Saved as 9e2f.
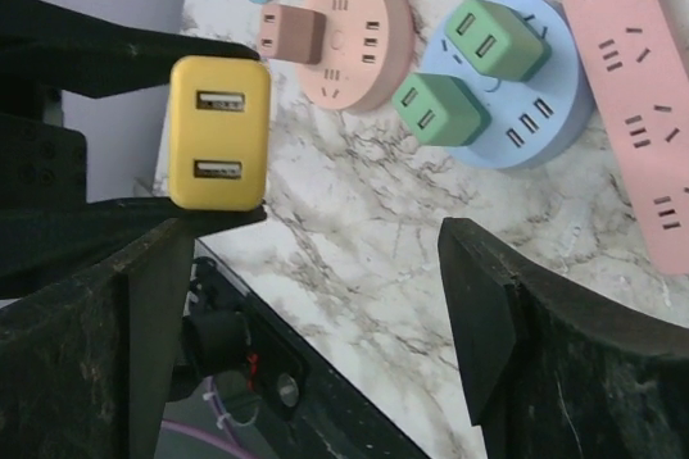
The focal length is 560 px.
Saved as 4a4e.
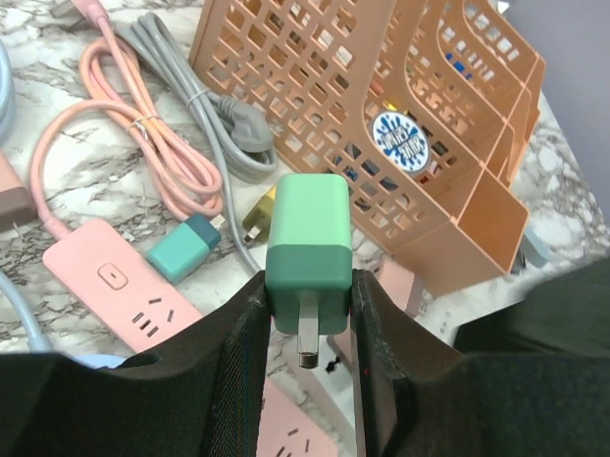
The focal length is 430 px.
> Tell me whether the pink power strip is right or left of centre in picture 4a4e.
Left
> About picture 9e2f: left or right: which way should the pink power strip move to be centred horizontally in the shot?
Left
